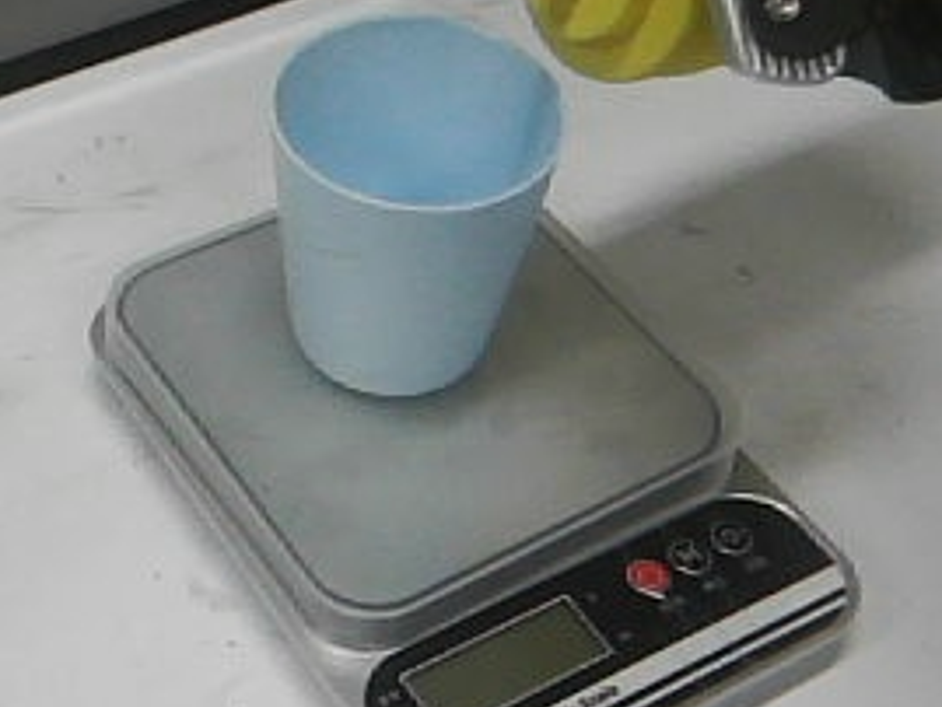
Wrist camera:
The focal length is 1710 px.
Q: how far is it the cup near (411, 117) to the scale near (530, 561)
(in millimetres) No need to be exact.
A: 125 mm.
Q: Jaw opening for the cup, in millimetres? No need to be exact.
A: 66 mm.
Q: Need the cup's length. (in millimetres) No need to be exact.
A: 99 mm.
Q: What is the depth value of the cup, in millimetres? No need to be exact.
A: 467 mm.
